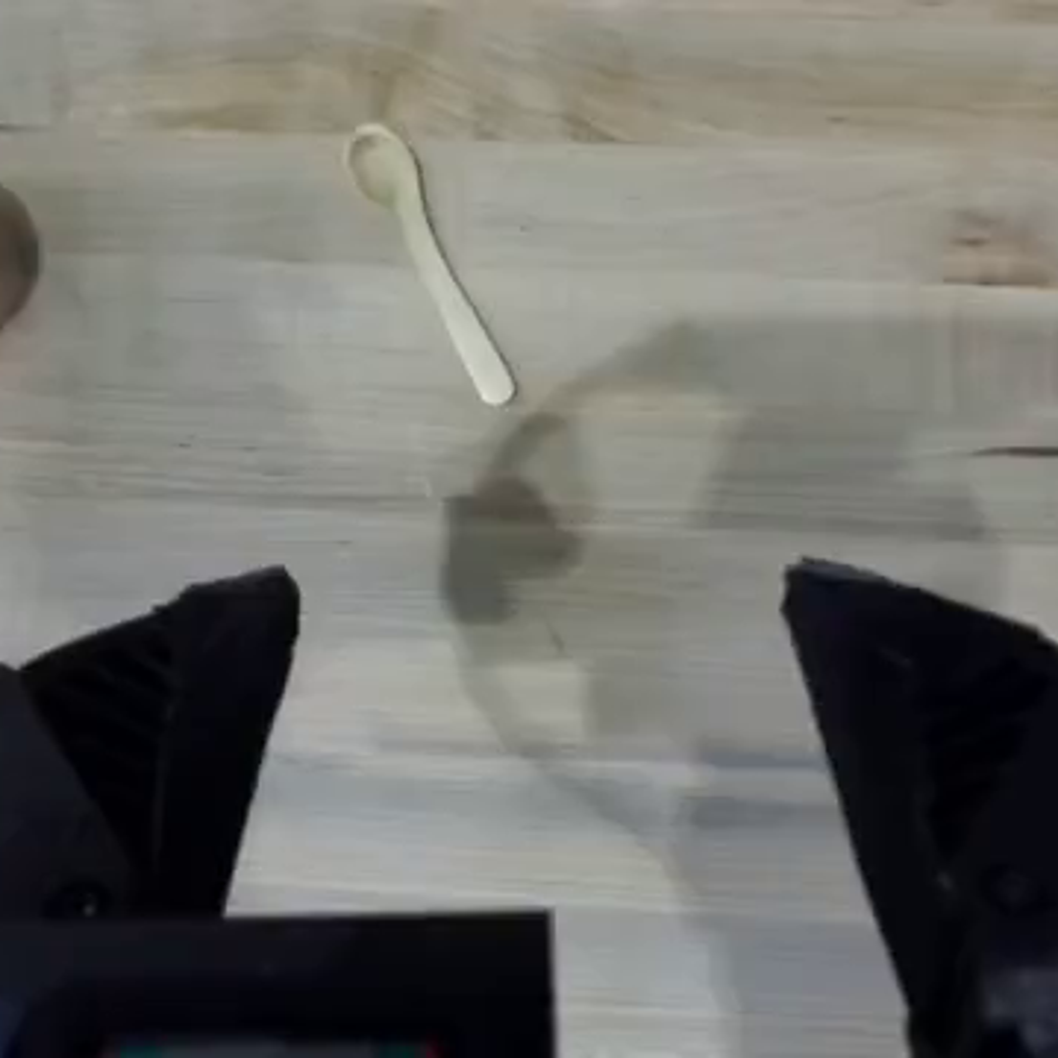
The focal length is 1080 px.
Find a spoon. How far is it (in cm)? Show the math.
Position in the image: (380, 160)
Opposite edges: (364, 128), (502, 404)
Apparent size = √((502 - 364)² + (404 - 128)²) = 309 px
Real size ≈ 11.1 cm
Depth = focal length × real size / apparent size = 1080 × 11.1 / 309 = 38.8 cm
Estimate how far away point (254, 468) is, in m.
0.400
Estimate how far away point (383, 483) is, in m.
0.399
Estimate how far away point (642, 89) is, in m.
0.382
